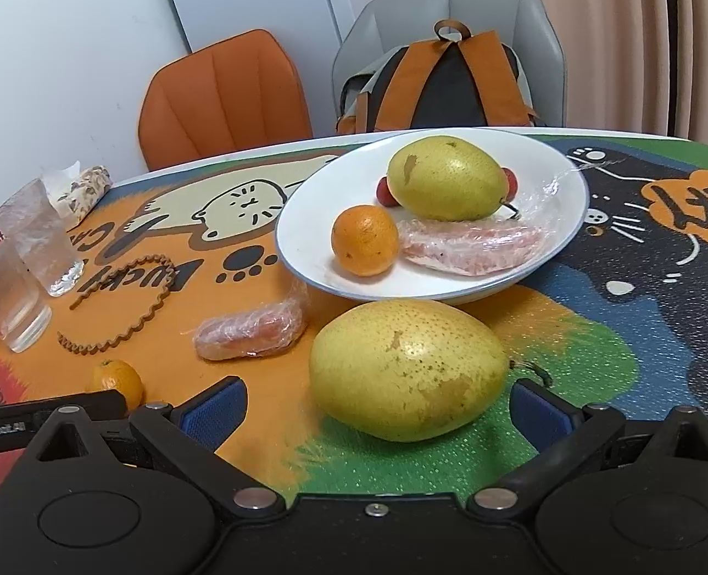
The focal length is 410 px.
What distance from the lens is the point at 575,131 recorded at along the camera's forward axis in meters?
0.359

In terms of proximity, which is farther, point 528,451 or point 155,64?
point 155,64

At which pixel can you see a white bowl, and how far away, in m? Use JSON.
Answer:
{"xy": [305, 244], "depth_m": 0.267}

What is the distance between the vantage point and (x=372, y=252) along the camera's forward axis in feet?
0.774

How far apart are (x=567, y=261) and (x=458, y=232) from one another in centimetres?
7.5

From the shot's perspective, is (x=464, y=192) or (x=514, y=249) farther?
(x=464, y=192)

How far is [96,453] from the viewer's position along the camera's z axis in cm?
6.5

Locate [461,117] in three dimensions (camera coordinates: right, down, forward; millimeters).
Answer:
(167, -268, 593)

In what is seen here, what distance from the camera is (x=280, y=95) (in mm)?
948

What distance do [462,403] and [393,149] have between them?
0.808 ft

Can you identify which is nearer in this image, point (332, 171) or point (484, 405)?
point (484, 405)

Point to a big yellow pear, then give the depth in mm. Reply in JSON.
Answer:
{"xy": [407, 369], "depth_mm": 144}

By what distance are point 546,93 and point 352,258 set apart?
554mm

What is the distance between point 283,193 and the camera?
0.400 m

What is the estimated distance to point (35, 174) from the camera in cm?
70.0

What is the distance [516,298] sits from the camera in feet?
0.729

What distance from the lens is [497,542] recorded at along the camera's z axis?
0.152ft

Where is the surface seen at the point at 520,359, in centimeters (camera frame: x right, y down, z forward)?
(8.3, 3.7, 19.2)

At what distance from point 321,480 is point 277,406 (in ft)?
0.172
